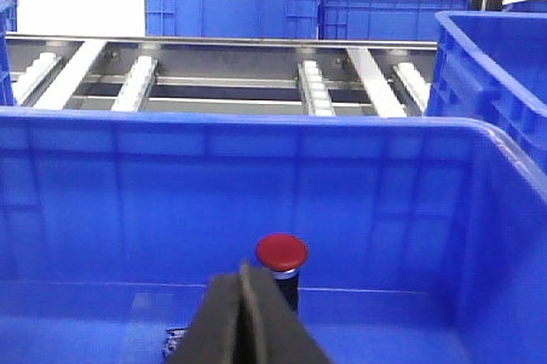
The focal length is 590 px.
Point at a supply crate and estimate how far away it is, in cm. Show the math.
Position in the image: (186, 7)
Opposite edges: (146, 6), (316, 10)
Apparent size = √((316 - 146)² + (10 - 6)²) = 170 px
True size ≈ 40.9 cm
Depth = focal length · true size / apparent size = 590 · 40.9 / 170 = 141.9 cm
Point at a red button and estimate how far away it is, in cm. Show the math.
Position in the image: (280, 252)
Opposite edges: (257, 252), (307, 252)
Apparent size = 307 - 257 = 50 px
True size ≈ 3.7 cm
Depth = focal length · true size / apparent size = 590 · 3.7 / 50 = 43.7 cm
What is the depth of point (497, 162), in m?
0.41
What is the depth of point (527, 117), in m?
0.48
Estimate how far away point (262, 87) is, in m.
1.08
